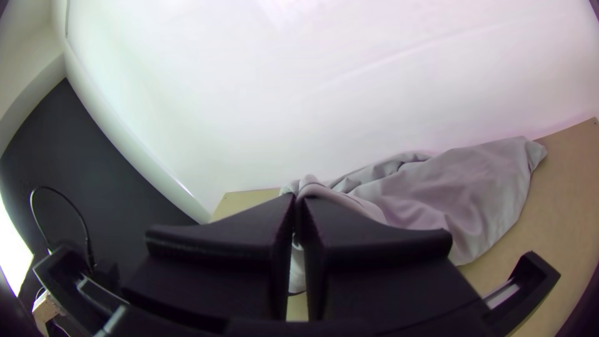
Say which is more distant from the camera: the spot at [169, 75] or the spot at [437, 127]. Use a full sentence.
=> Checking the spot at [169, 75] against the spot at [437, 127], the farther from the camera turns out to be the spot at [169, 75].
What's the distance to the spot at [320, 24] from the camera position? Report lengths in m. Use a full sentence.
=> From the viewpoint of this photo, the spot at [320, 24] is 0.295 meters away.
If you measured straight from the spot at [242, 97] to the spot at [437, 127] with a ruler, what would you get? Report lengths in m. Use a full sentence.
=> distance from the spot at [242, 97] to the spot at [437, 127] is roughly 0.400 meters
